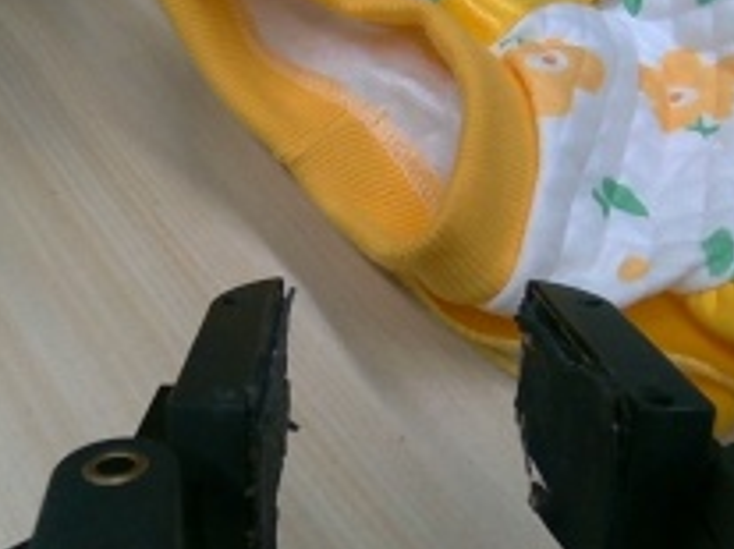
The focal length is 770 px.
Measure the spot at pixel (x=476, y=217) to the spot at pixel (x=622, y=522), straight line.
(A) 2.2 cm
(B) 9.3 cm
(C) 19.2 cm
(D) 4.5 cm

B

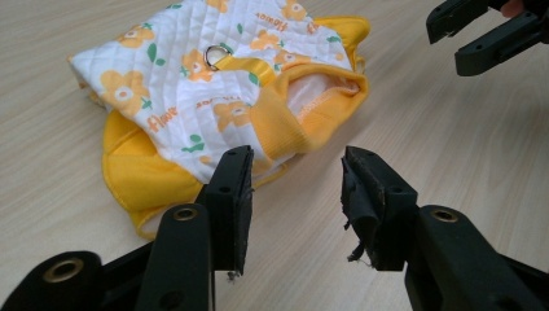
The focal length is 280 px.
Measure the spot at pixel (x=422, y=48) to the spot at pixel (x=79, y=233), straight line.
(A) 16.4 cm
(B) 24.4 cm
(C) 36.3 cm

C

